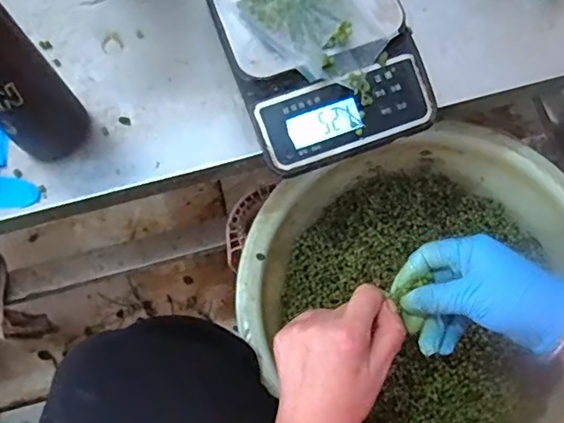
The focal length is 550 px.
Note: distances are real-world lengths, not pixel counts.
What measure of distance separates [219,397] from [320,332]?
0.13 meters

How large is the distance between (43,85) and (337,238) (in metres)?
0.32

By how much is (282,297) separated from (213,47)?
0.27 metres

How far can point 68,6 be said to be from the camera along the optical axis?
1.855 feet

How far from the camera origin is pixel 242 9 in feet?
1.54

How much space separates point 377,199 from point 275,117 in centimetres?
20.3

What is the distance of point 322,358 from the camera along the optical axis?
14.52 inches

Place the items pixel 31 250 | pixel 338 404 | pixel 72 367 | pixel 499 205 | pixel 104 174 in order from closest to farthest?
pixel 338 404, pixel 72 367, pixel 104 174, pixel 499 205, pixel 31 250

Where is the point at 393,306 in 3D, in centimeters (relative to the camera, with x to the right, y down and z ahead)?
(8.3, 7.1, 39.4)

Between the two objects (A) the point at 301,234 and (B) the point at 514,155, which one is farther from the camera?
(A) the point at 301,234

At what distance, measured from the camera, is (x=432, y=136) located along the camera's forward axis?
1.976ft

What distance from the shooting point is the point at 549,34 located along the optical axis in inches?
19.34

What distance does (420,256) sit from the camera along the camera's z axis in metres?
0.41

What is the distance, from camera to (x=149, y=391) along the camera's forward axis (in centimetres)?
41.4

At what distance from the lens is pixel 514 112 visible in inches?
36.94

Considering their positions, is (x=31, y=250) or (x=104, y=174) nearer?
(x=104, y=174)

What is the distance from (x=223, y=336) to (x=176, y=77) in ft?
0.78

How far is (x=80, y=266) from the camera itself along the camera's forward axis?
72.0cm

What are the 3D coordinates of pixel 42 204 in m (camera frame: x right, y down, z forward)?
(-0.202, -0.004, 0.493)

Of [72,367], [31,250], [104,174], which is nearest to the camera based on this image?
[72,367]

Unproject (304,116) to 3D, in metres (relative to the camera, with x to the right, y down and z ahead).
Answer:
(0.020, -0.078, 0.463)

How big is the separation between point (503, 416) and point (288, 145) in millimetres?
342

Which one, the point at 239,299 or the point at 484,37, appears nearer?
the point at 484,37
